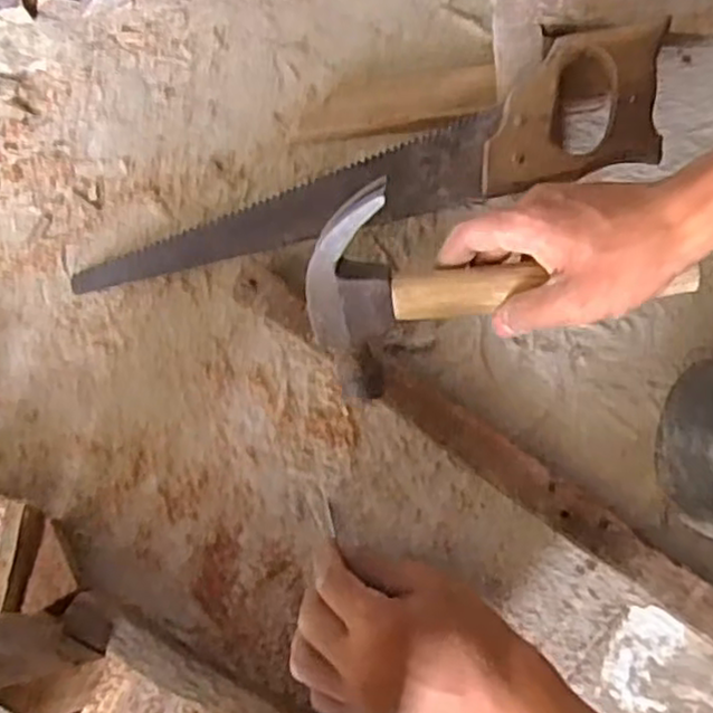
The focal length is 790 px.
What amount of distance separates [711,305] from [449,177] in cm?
19.5

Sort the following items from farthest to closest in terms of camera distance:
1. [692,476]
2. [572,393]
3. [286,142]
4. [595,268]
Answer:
[286,142] → [572,393] → [692,476] → [595,268]

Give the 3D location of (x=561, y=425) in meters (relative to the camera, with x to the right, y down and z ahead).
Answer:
(0.133, 0.043, 0.510)

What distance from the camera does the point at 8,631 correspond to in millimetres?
418

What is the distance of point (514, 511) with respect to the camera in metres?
0.501

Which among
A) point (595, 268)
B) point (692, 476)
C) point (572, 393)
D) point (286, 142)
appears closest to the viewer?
point (595, 268)

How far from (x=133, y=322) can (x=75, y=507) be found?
0.125m

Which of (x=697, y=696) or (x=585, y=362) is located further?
(x=585, y=362)

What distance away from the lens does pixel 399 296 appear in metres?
0.435

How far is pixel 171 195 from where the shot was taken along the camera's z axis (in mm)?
572

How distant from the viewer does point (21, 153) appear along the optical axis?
1.931 ft

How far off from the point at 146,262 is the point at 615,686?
0.395 metres

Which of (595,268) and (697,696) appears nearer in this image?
(595,268)

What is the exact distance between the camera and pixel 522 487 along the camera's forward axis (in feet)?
1.574

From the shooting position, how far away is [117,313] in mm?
554

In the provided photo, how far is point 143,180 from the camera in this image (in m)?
0.577

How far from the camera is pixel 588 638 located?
1.570 ft

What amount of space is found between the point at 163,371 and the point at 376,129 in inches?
8.81

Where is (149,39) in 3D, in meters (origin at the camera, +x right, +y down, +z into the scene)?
(-0.159, -0.246, 0.603)

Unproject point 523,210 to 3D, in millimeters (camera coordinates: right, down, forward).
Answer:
(86, -75, 393)

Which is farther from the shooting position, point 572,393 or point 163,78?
point 163,78

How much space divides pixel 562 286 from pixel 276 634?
0.896 ft

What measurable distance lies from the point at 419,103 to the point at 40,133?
0.926 feet
